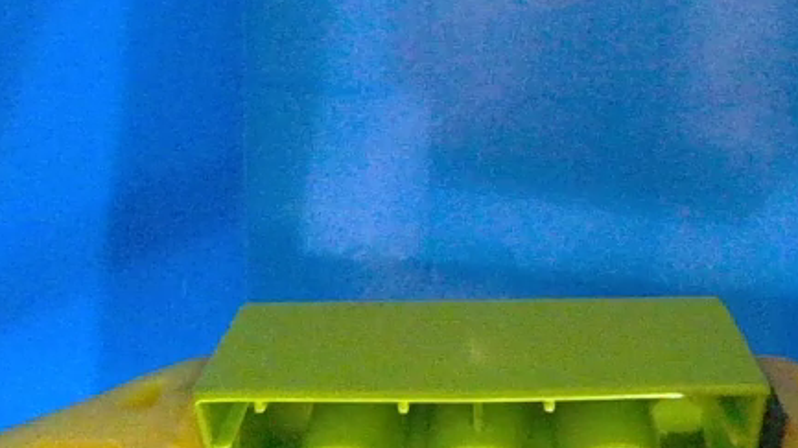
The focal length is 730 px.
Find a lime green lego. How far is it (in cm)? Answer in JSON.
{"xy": [415, 434], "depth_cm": 8.9}
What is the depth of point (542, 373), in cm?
8.1
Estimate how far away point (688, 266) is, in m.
0.139
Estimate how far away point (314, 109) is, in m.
0.148
